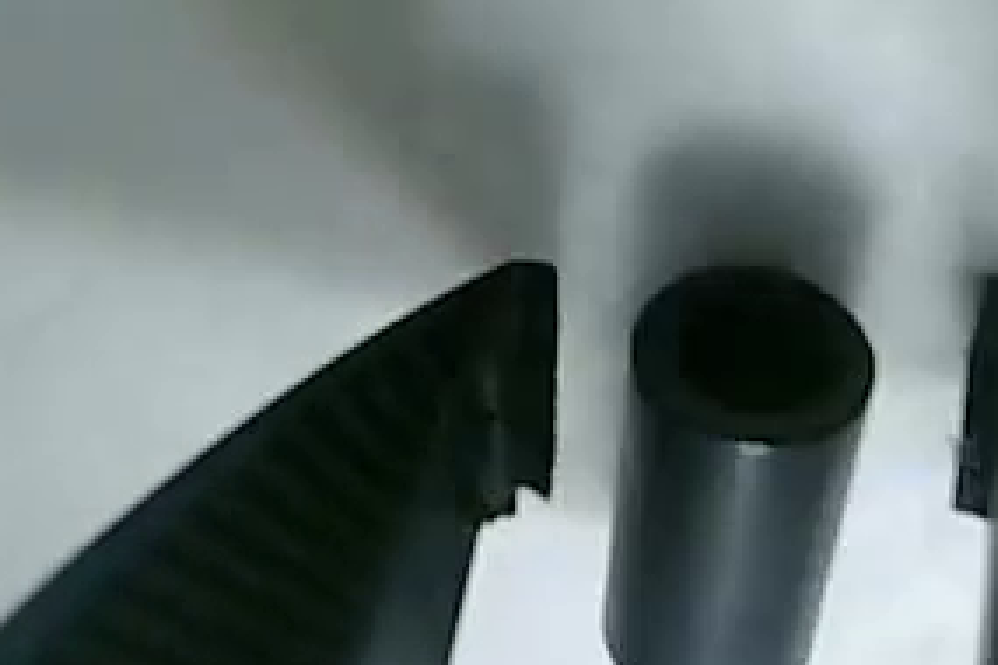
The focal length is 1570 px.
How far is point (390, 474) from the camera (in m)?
0.104
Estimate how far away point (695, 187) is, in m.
0.126
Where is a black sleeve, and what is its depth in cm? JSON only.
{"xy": [733, 481], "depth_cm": 12.1}
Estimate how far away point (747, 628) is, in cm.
13.2
